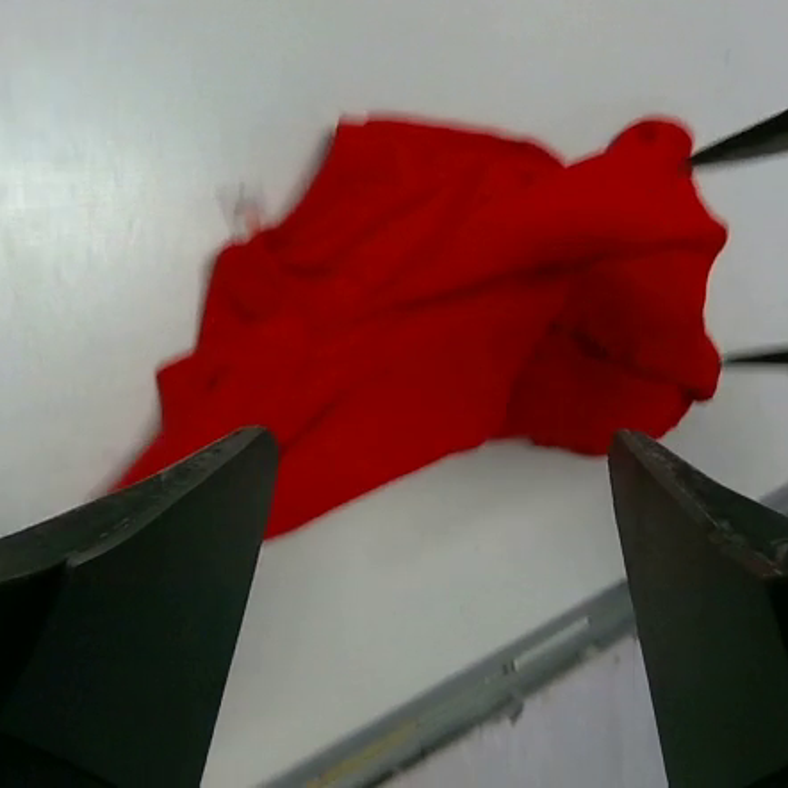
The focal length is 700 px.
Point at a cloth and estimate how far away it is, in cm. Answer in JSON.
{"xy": [464, 287], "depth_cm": 39.2}
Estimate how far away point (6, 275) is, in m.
0.280
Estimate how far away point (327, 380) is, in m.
0.337
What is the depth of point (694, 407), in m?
0.586
